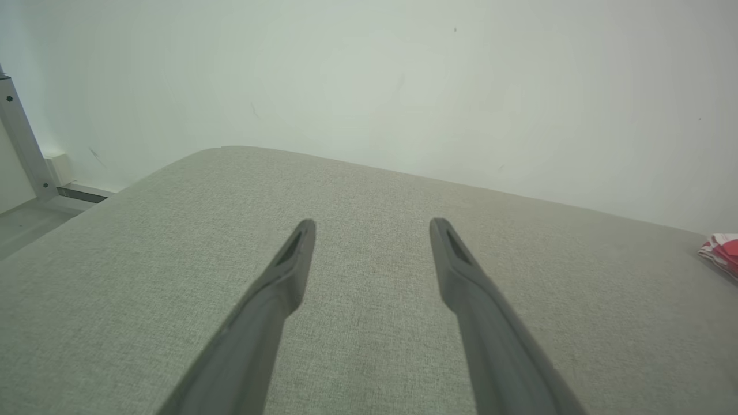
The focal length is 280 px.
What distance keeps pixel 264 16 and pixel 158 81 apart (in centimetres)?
30.8

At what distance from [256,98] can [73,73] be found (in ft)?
1.577

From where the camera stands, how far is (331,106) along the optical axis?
0.629m

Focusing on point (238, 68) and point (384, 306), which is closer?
point (384, 306)

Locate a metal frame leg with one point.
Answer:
(23, 150)

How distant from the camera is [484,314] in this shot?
69 mm

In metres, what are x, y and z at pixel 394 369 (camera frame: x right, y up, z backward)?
(0.017, -0.109, -0.200)

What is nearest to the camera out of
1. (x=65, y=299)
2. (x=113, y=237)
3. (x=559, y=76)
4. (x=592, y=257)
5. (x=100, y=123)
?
(x=65, y=299)

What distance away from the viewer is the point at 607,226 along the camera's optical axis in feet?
1.429

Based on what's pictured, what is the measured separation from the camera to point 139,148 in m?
0.721

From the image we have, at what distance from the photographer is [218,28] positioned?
569 millimetres

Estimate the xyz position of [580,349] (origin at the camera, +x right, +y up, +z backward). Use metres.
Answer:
(0.179, -0.111, -0.230)

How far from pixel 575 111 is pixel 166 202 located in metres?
0.758

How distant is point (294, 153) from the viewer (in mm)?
514

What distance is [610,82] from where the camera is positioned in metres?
0.548

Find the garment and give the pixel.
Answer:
[723,254]

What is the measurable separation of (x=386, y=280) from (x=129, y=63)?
800mm

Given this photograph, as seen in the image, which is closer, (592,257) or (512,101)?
(592,257)

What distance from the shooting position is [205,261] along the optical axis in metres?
0.252
